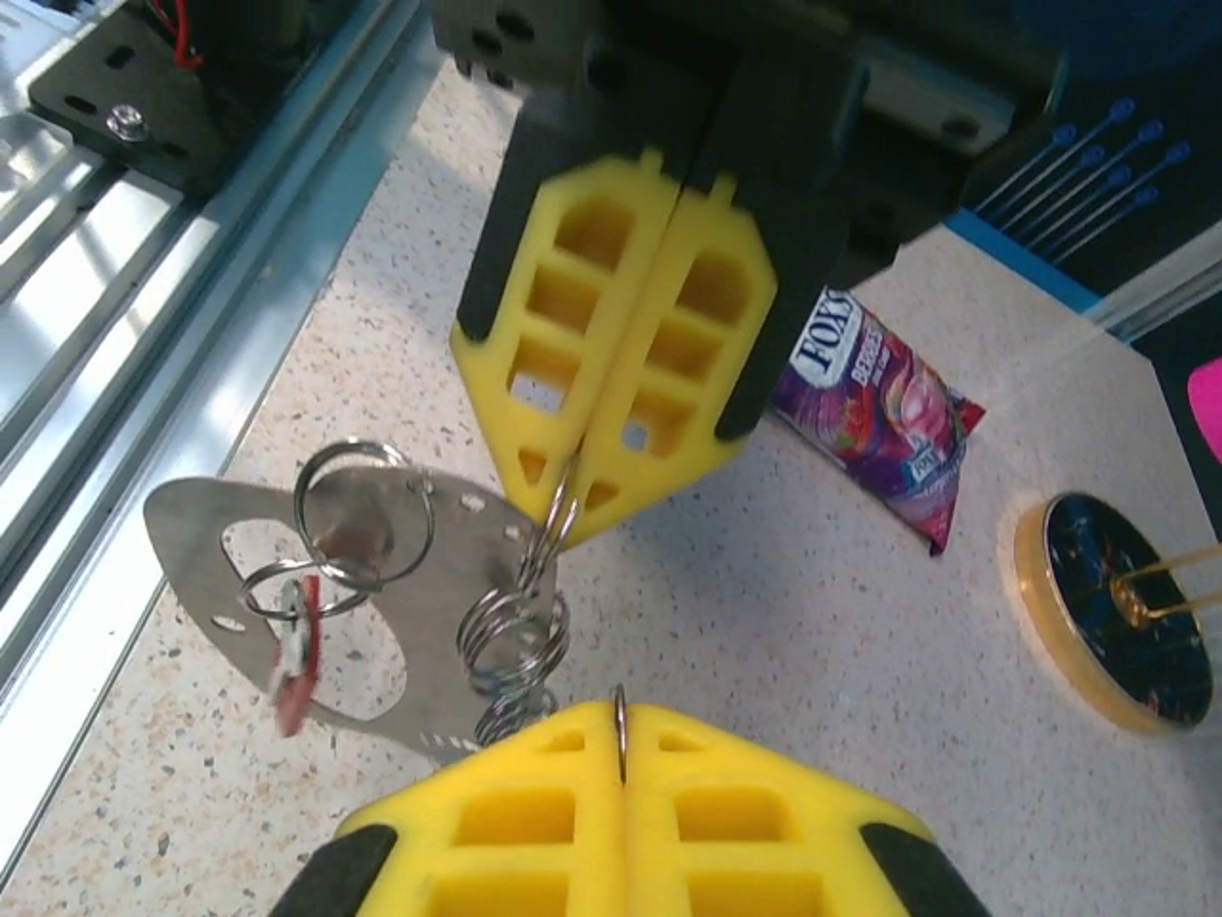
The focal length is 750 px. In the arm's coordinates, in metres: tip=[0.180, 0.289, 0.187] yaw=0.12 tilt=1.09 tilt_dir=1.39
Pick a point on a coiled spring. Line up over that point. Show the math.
Coiled spring: pixel (512, 650)
Going straight down, the gripper lands at: (336, 851)
Offset right in the picture ≈ 0.000 m
Offset up in the picture ≈ 0.023 m
Picture right, in the arm's axes = (cos(yaw), sin(yaw)) = (cos(0.12), sin(0.12)) = (0.993, 0.120)
Picture up, in the arm's axes = (-sin(yaw), cos(yaw)) = (-0.120, 0.993)
Move = offset right · picture right + offset up · picture up = 0.000 · (0.993, 0.120) + 0.023 · (-0.120, 0.993) = (-0.003, 0.023) m
Target = tip + move = (0.180, 0.289) + (-0.003, 0.023) = (0.177, 0.312) m
Length of the move = √((-0.003)² + 0.023²) = 0.023 m
Already lined up (within 0.02 m)? 0.023 ≥ 0.02, so no
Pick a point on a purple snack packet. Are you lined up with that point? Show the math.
Purple snack packet: pixel (877, 413)
Going straight down, the gripper lands at: (336, 851)
Offset right in the picture ≈ 0.245 m
Offset up in the picture ≈ 0.225 m
Picture right, in the arm's axes = (cos(yaw), sin(yaw)) = (cos(0.12), sin(0.12)) = (0.993, 0.120)
Picture up, in the arm's axes = (-sin(yaw), cos(yaw)) = (-0.120, 0.993)
Move = offset right · picture right + offset up · picture up = 0.245 · (0.993, 0.120) + 0.225 · (-0.120, 0.993) = (0.216, 0.253) m
Target = tip + move = (0.180, 0.289) + (0.216, 0.253) = (0.396, 0.542) m
Length of the move = √(0.216² + 0.253²) = 0.333 m
Lined up (within 0.02 m)? 0.333 ≥ 0.02, so no
